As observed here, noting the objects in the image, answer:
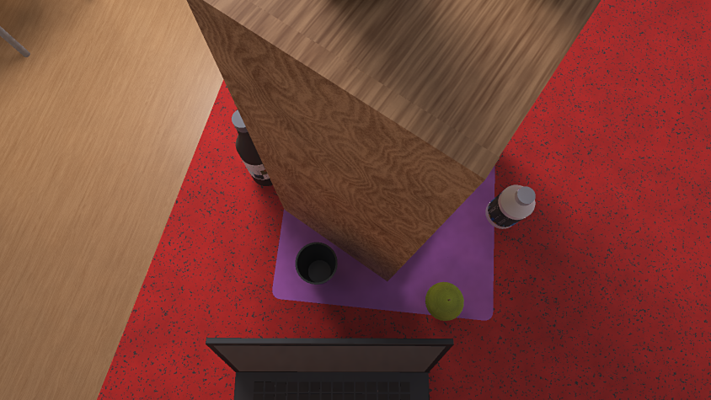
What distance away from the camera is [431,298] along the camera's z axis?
0.774m

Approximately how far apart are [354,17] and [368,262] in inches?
20.91

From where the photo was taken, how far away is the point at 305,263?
0.789 meters

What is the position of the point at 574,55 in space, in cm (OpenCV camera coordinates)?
(46.4, -30.8, 97.5)

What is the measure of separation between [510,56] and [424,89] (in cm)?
6.1

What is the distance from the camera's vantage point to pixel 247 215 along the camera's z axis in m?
0.856

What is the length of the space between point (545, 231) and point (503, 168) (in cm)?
14.4

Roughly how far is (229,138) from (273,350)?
448 mm

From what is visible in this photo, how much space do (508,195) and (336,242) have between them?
1.006ft

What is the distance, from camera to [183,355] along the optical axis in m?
0.784

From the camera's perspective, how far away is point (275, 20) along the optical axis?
0.295m

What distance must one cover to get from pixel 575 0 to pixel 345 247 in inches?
21.82

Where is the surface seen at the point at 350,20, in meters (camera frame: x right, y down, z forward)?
(-0.004, -0.117, 0.297)

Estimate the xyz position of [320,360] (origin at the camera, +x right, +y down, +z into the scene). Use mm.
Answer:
(-53, 241, 684)

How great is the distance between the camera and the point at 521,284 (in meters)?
0.837

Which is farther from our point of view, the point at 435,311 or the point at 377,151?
the point at 435,311

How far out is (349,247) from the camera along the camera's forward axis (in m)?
0.768

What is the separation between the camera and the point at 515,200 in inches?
30.20

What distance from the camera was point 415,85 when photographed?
285mm
